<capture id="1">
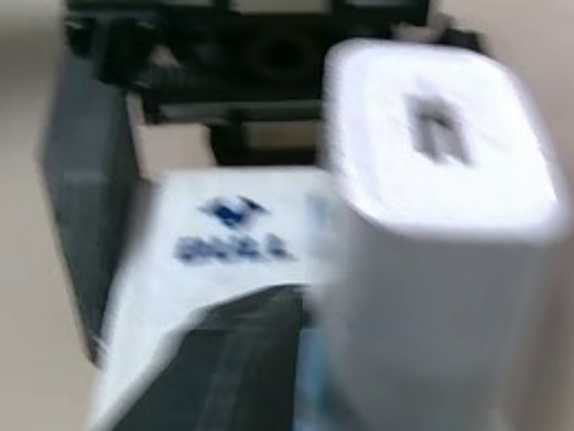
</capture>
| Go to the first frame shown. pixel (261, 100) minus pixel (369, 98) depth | 8 cm. |
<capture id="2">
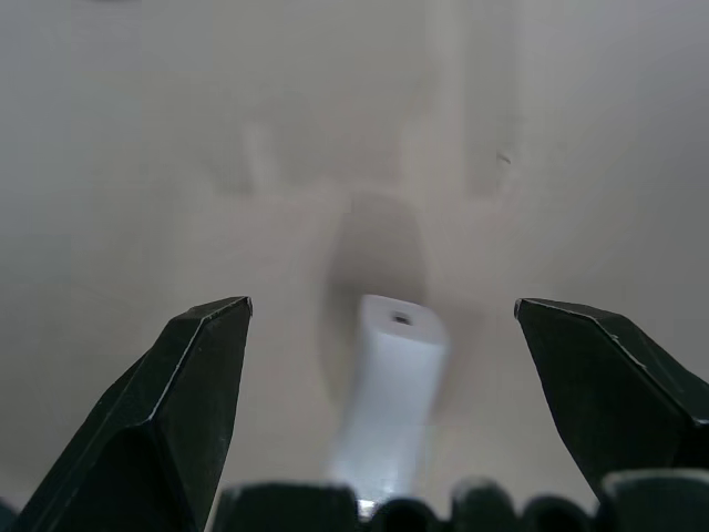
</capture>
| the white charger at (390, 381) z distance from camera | 12 cm. |
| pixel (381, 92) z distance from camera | 13 cm. |
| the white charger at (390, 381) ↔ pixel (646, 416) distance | 6 cm. |
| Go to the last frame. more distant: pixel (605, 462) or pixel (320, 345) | Pixel (320, 345). |
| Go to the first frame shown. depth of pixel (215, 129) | 20 cm. |
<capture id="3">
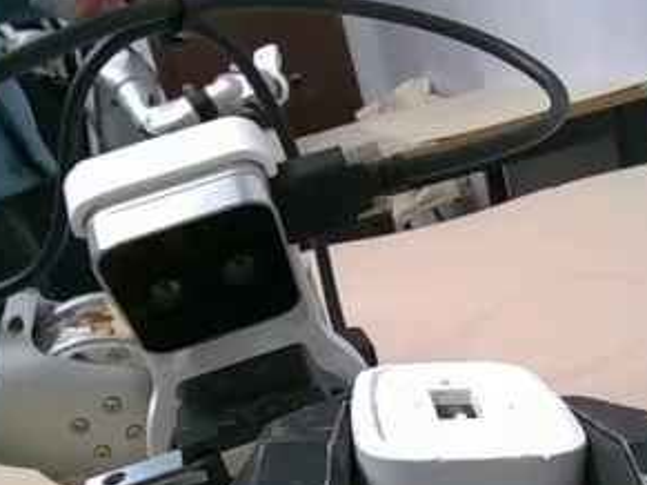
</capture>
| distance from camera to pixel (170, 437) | 22 cm. |
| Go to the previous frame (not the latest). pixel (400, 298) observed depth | 14 cm. |
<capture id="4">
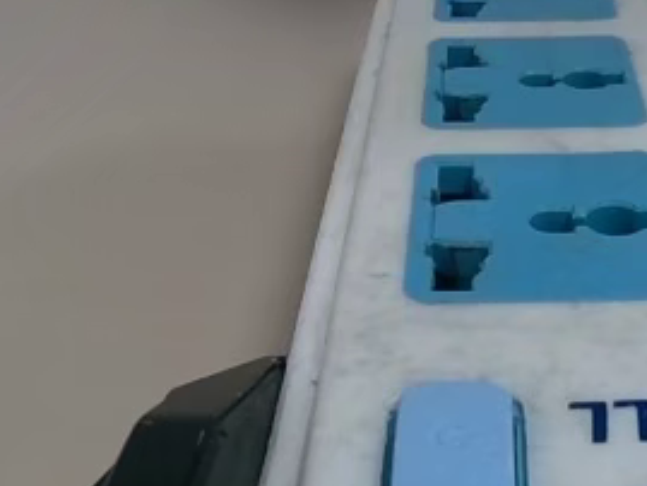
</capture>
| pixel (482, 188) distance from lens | 13 cm. |
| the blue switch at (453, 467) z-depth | 8 cm. |
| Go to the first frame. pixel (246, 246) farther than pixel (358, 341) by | 5 cm. |
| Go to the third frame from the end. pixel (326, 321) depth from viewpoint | 15 cm. |
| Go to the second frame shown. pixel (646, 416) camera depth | 6 cm. |
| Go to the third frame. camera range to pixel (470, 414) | 9 cm. |
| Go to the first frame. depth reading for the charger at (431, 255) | 9 cm. |
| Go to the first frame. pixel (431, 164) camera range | 10 cm. |
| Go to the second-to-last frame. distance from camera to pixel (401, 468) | 8 cm. |
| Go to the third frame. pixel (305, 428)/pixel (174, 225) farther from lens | Pixel (174, 225). |
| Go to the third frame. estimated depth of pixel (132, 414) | 29 cm. |
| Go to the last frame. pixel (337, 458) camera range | 8 cm. |
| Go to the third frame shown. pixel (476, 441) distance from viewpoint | 8 cm. |
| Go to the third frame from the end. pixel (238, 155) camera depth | 14 cm. |
